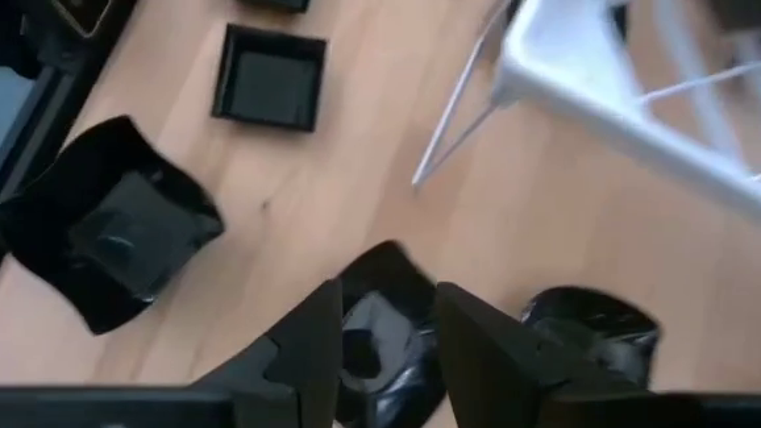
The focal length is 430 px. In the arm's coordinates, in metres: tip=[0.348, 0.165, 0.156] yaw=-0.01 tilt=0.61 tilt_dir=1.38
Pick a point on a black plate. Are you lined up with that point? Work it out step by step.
Black plate: at (379, 356)
Spot straight below the gripper: (339, 326)
Gap right in the picture ≈ 0.021 m
Gap up in the picture ≈ -0.016 m
Picture right, in the arm's axes = (cos(yaw), sin(yaw)) = (cos(-0.01), sin(-0.01)) = (1.000, -0.010)
Picture up, in the arm's axes = (-sin(yaw), cos(yaw)) = (0.010, 1.000)
Move = gap right * picture right + gap up * picture up = 0.021 * (1.000, -0.010) + (-0.016) * (0.010, 1.000) = (0.021, -0.016) m
New position = tip + move = (0.348, 0.165) + (0.021, -0.016) = (0.369, 0.149) m
Distance to move = sqrt(0.021^2 + (-0.016)^2) = 0.026 m
Lined up (within 0.02 m)? 0.026 >= 0.02, so no
